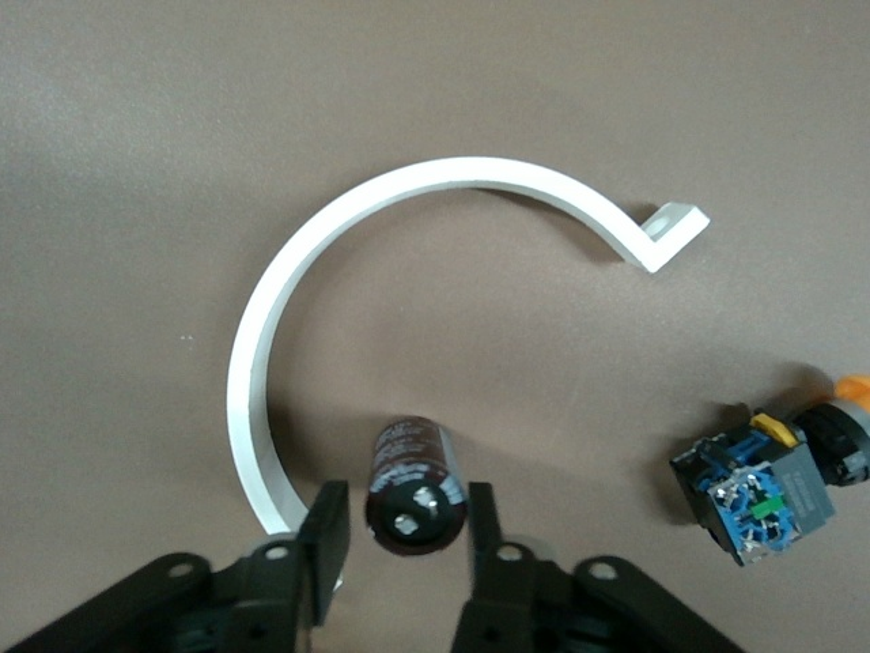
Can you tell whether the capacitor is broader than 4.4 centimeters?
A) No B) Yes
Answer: A
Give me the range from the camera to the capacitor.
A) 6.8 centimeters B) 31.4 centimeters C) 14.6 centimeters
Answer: C
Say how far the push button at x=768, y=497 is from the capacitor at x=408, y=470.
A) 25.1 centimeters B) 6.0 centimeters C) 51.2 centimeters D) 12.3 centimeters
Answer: D
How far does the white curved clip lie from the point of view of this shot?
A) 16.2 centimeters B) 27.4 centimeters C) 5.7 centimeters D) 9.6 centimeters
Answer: A
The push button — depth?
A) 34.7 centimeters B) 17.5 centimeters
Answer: B
